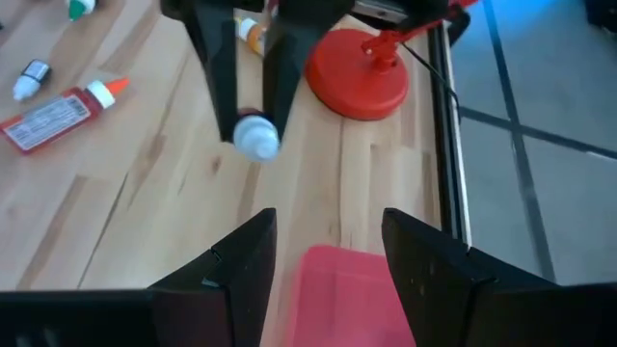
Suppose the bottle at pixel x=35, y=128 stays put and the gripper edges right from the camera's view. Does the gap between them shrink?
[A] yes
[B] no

[B]

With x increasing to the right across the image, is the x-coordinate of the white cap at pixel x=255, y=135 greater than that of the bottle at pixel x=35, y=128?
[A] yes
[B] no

[A]

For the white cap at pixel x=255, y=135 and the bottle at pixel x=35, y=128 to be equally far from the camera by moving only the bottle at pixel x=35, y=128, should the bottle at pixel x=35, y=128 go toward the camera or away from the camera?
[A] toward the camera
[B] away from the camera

[A]

